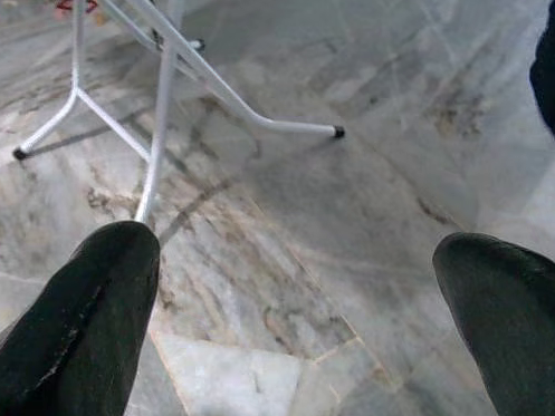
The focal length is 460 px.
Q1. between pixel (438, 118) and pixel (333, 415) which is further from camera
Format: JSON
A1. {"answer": "pixel (438, 118)"}

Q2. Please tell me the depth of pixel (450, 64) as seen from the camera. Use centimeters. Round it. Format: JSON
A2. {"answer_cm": 121}

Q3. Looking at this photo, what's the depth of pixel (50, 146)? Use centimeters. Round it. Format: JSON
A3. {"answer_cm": 113}

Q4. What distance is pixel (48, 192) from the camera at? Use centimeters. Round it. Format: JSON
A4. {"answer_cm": 103}

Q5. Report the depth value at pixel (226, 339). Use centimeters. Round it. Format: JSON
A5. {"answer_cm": 80}

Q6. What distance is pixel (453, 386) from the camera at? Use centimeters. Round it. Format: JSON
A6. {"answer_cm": 73}

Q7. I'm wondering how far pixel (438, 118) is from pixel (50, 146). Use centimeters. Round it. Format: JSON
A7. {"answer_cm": 94}

